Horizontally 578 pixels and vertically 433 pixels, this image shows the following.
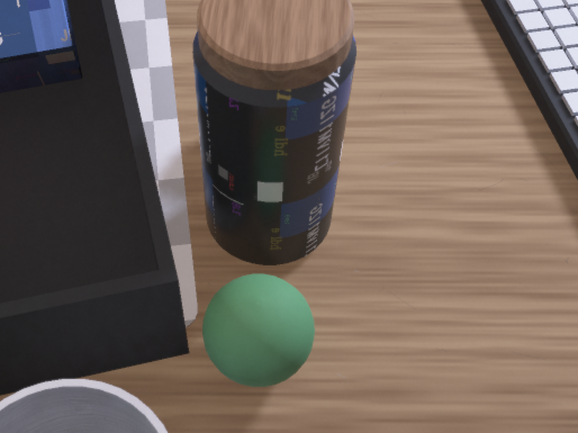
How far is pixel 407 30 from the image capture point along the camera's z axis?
0.55m

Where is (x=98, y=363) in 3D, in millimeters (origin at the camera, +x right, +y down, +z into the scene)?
(-96, 75, 383)

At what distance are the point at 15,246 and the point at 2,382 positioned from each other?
0.09 meters

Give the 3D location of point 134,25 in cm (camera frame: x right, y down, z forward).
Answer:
(-11.0, -13.6, 54.5)

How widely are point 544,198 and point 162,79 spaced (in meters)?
0.25

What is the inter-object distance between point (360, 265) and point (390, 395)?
77 mm

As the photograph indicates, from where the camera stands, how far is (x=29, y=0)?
44.4 cm

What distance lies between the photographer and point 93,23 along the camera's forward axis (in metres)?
0.54

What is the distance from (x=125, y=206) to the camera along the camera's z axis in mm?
450

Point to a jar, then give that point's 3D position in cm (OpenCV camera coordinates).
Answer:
(272,108), at (-0.7, -4.5, 32.6)

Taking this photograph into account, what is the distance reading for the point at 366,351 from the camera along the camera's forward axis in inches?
15.99

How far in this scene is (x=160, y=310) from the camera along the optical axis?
357 millimetres

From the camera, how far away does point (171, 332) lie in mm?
377

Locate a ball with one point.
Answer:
(258, 330)

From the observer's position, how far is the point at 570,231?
1.499 feet
